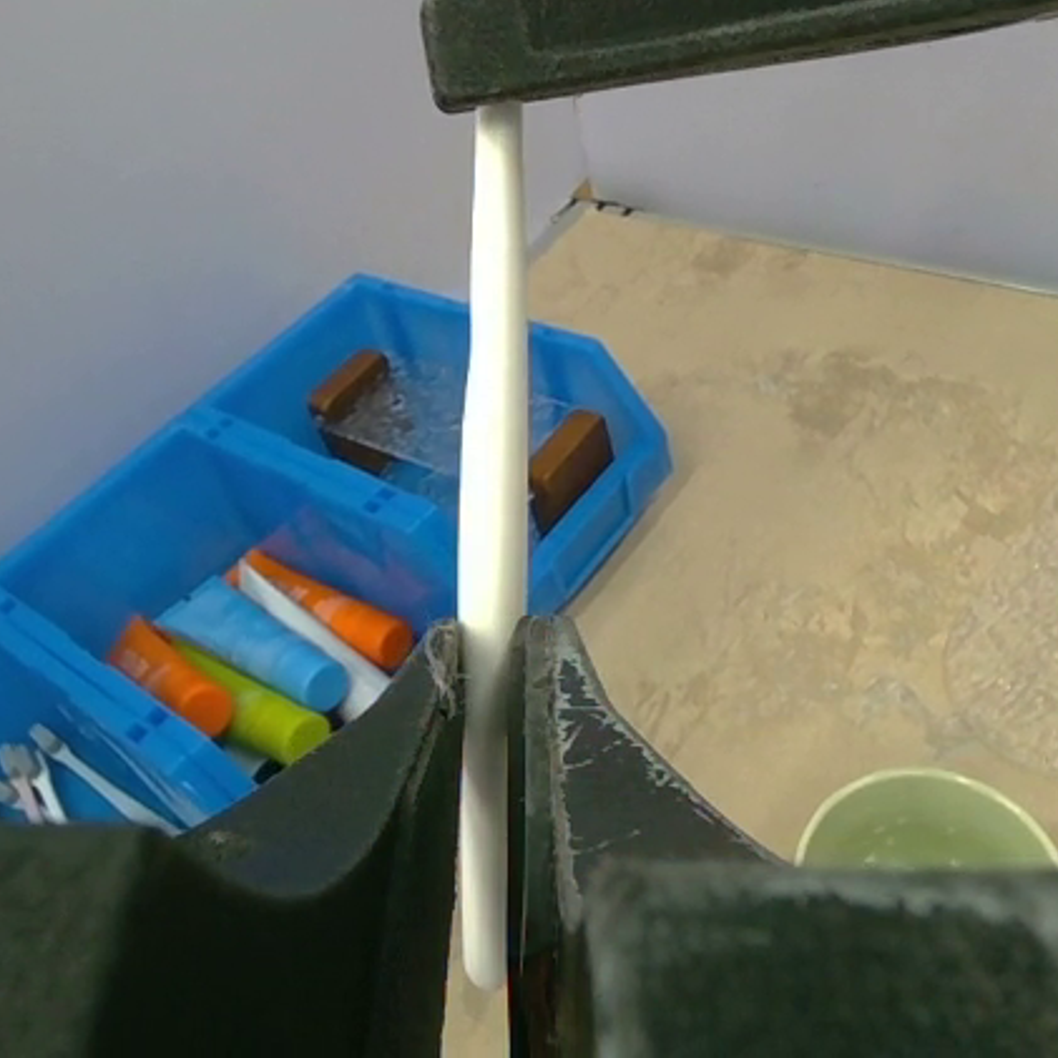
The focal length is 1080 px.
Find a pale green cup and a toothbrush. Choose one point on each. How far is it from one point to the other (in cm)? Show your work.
Pale green cup: at (910, 818), depth ≈ 38.8 cm
Toothbrush: at (46, 737), depth ≈ 60.0 cm
Offset in the image plane ≈ 41.6 cm
Depth offset = 60.0 − 38.8 = 21.2 cm
Total distance = √(offset in the image plane² + depth offset²) = √(41.6² + 21.2²) = 46.7 cm
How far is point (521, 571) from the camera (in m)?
0.14
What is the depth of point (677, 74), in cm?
12.8
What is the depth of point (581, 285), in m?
0.86
